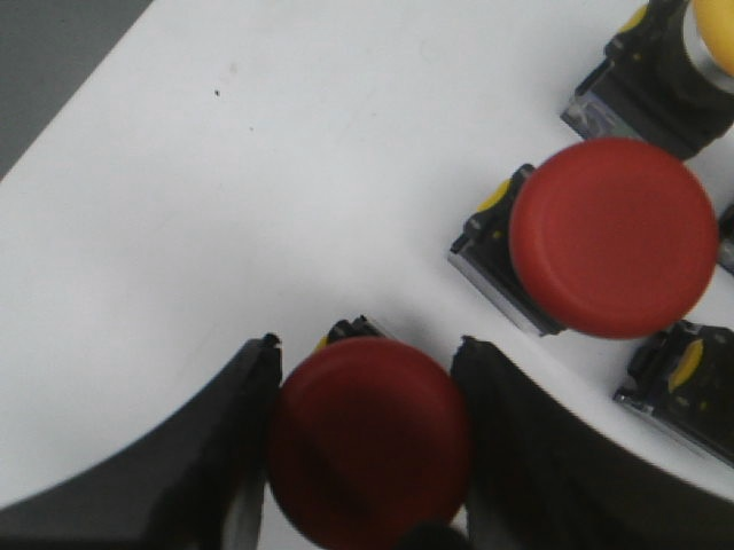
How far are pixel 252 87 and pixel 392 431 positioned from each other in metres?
0.132

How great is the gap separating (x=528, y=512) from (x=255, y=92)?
0.506 feet

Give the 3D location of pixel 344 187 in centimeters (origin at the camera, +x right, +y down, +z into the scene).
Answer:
(-0.8, -2.1, 18.4)

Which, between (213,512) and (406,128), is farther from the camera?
(406,128)

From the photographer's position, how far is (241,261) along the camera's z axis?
7.16 inches

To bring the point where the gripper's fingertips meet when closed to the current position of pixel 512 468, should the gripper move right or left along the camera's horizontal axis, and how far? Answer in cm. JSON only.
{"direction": "right", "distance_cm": 2.1}

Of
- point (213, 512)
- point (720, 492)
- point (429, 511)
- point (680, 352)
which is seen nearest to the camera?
point (213, 512)

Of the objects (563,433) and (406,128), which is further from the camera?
(406,128)

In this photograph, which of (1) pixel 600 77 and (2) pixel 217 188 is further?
(2) pixel 217 188

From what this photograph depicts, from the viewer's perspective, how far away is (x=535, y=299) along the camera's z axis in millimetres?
109

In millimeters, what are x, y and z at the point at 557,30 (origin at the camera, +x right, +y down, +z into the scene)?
(63, -74, 190)

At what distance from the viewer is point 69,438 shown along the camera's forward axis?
0.578 feet

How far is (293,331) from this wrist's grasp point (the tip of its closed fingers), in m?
0.068

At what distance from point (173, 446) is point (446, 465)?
4.5cm

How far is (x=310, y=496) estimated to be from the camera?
93 millimetres

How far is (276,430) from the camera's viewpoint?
9.7cm

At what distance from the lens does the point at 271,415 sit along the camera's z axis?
0.325ft

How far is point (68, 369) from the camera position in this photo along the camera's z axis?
178mm

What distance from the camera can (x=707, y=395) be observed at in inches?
5.49

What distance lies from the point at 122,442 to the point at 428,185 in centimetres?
12.6

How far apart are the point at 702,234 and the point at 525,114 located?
0.092 m

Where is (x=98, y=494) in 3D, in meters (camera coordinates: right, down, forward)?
(-0.029, 0.026, 0.061)

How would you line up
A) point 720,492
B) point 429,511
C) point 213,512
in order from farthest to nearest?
point 720,492 > point 429,511 > point 213,512

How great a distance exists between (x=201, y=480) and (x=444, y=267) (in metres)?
0.127

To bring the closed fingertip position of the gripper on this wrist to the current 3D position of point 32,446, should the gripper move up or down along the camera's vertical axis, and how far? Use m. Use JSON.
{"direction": "down", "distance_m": 0.027}

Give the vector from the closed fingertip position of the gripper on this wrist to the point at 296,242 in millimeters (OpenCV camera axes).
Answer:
(-23, -36, 66)

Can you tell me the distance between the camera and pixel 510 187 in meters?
0.141
